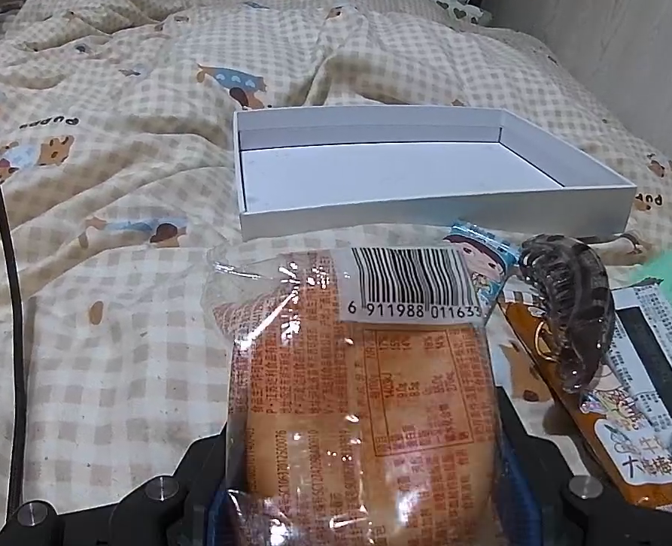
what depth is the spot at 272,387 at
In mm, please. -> Around 88 millimeters.
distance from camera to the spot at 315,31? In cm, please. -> Roughly 47.8 centimeters from the viewpoint.
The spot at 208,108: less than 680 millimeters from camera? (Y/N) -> Y
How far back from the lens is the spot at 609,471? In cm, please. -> Close to 11.7 centimeters.
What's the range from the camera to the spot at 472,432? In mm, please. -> Its depth is about 87 millimeters.
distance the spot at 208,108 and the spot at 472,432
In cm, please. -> Roughly 36.0 centimeters in a straight line.
